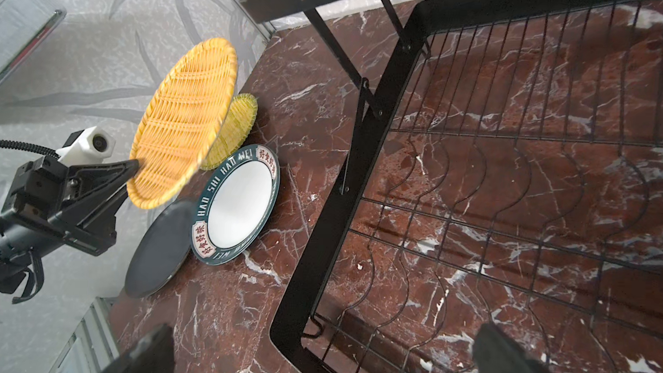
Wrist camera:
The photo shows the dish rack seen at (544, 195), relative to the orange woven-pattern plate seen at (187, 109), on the right.
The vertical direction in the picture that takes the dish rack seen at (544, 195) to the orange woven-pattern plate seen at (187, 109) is up.
